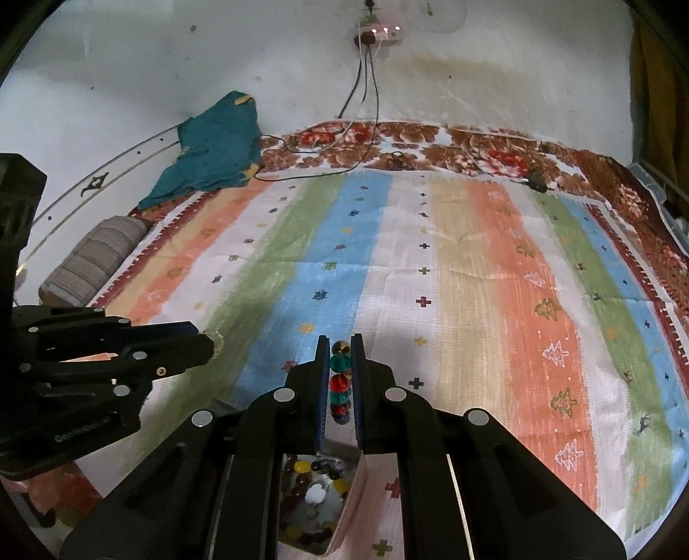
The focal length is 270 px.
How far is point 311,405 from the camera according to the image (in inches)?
3.06

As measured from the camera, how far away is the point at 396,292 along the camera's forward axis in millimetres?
359

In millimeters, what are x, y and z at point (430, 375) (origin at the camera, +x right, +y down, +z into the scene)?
(94, 102, 265)

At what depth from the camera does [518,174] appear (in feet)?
2.07

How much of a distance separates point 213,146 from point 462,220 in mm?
872

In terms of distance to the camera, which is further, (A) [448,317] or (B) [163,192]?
(B) [163,192]

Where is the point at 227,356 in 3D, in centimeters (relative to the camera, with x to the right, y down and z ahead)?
(-14.9, 9.5, 30.4)

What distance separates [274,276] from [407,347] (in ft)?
0.77

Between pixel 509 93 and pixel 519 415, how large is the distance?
1.03 meters

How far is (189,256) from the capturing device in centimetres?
48.9

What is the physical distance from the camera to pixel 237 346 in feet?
1.04

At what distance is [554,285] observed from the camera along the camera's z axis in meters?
0.33

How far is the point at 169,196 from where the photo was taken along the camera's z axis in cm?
75.6

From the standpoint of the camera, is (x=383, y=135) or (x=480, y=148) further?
(x=383, y=135)

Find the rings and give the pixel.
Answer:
(217, 340)

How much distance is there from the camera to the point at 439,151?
744mm

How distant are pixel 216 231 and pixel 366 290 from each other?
39.3 cm

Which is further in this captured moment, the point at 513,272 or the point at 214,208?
the point at 214,208

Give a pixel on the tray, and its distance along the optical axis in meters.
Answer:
[345, 508], 0.125 meters
